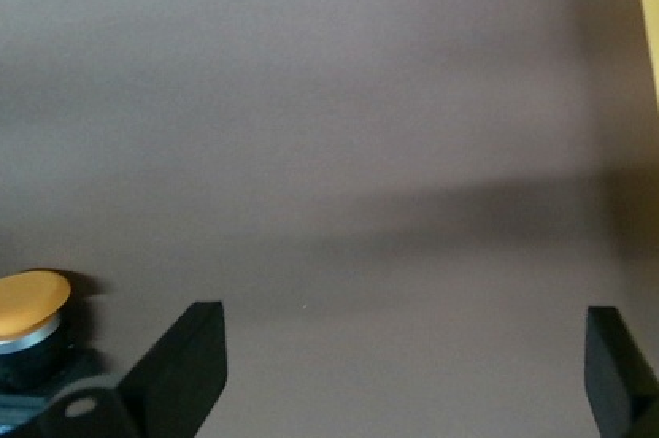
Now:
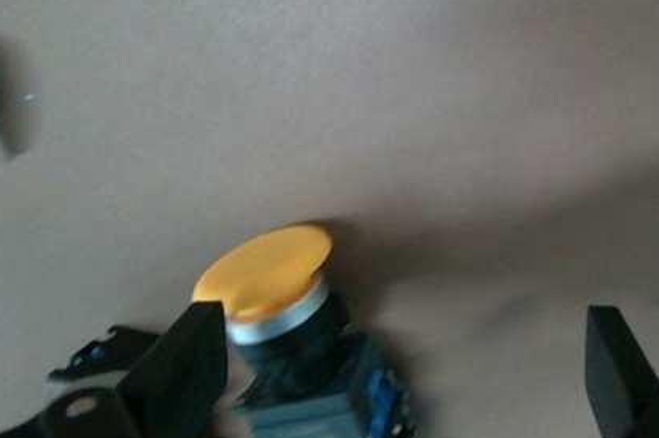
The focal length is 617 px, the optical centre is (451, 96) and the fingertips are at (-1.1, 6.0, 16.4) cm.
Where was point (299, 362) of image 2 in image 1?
[20, 370]
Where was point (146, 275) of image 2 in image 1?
out of view
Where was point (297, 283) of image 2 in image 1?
[38, 317]
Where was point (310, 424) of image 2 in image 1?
[17, 410]
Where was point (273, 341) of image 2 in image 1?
[8, 355]
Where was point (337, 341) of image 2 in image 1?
[56, 360]
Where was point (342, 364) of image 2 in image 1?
[54, 373]
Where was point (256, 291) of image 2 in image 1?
[6, 319]
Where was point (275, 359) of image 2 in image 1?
[2, 366]
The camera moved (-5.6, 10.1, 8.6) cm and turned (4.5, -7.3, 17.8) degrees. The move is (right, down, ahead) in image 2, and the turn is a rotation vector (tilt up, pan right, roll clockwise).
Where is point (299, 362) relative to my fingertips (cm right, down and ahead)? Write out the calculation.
Same point in image 1: (20, 370)
Lens distortion: small
With the camera's turn undone = (20, 370) rotated by (-4.5, 7.3, -17.8) degrees = (216, 514)
Disparity in y = 514 − 362 = 152 px
Pixels from centre = 514 − 96 = 418 px
Depth = (focal length × move down − pixels from centre × move ahead) / disparity = (617 × 10.1 − 418 × 8.6) / 152 = (6231.7 − 3594.8) / 152 = 2636.9 / 152 = 17.3 cm
Right of the camera = (x − centre x) × depth / focal length = (299 − 451) × 17.3 / 617 = -4.3 cm
Down from the camera = (y − centre y) × depth / focal length = (362 − 96) × 17.3 / 617 = 7.5 cm
From the fingertips = (right, down, depth) − fingertips = (-4.3, 7.5, 17.3) − (-1.1, 6.0, 16.4) = (-3.2, 1.5, 0.9) cm
Would closing now pinch that exact spot? maybe
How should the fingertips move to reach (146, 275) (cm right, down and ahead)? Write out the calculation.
Same point in image 1: out of view, so can't triangulate
Depth ≈ 20.0 cm
Right of the camera = (x − centre x) × depth / focal length = (146 − 451) × 20.0 / 617 = -9.9 cm
Down from the camera = (y − centre y) × depth / focal length = (275 − 96) × 20.0 / 617 = 5.8 cm
From the fingertips = (right, down, depth) − fingertips = (-9.9, 5.8, 20.0) − (-1.1, 6.0, 16.4) = (-8.8, -0.2, 3.6) cm
Would closing now pinch that exact spot? no
